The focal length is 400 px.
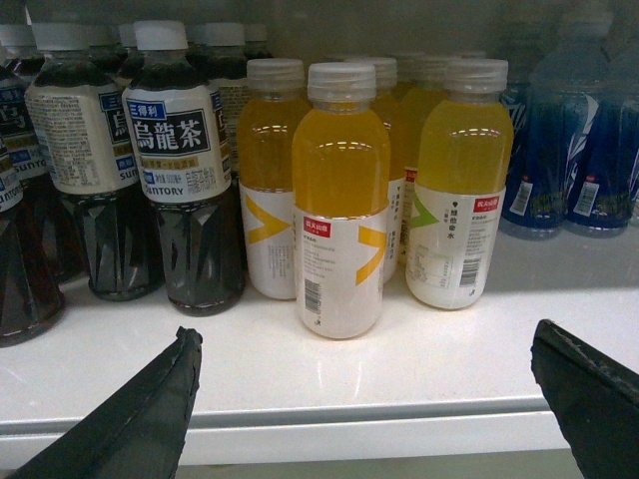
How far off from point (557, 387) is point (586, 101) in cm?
42.1

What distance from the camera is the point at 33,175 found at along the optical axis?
31.1cm

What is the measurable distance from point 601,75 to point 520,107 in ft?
0.28

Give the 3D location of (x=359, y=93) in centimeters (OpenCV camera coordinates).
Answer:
(1.9, -8.8, 22.4)

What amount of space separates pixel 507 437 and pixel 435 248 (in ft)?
0.43

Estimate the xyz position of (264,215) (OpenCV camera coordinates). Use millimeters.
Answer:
(-46, -24, 289)

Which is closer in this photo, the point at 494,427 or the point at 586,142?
the point at 494,427

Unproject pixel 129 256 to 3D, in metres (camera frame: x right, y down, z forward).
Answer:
(-0.159, 0.007, 0.318)

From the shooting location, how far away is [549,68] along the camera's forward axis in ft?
1.38

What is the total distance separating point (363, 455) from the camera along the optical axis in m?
0.25

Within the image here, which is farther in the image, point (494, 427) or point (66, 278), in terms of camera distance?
point (66, 278)

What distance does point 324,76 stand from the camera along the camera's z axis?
0.22m

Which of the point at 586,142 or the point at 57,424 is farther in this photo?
the point at 586,142

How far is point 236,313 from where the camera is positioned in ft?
1.04

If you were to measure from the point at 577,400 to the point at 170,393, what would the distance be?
84mm

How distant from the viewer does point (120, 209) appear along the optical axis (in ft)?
0.97

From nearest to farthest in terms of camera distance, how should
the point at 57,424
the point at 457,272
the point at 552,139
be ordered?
the point at 57,424 → the point at 457,272 → the point at 552,139

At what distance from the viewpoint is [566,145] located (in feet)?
1.33

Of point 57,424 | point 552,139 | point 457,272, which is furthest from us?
point 552,139

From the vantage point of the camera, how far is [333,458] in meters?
0.25

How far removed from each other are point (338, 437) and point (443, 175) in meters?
0.18

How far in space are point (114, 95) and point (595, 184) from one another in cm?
46.3

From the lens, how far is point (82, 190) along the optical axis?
0.911 feet
